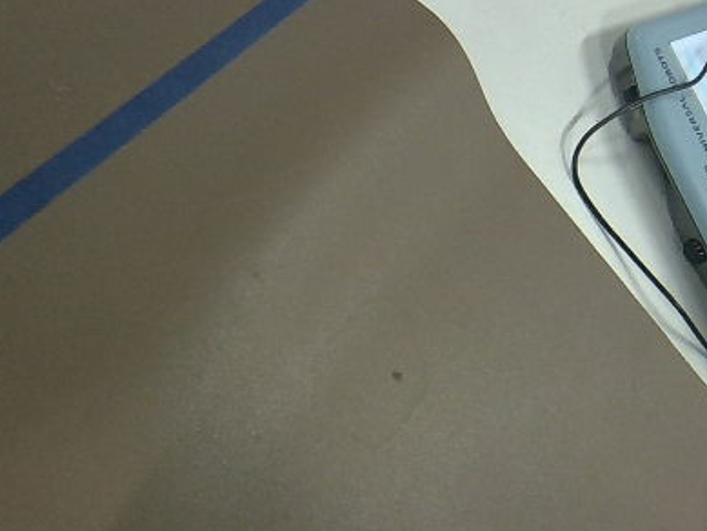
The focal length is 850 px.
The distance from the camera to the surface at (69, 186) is 0.241m.
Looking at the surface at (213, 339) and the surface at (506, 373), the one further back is the surface at (506, 373).
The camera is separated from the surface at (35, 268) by 0.229m.
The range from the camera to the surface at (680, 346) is 0.547m.
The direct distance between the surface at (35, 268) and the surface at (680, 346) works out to 0.435m.
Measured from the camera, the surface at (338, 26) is 0.317m away.
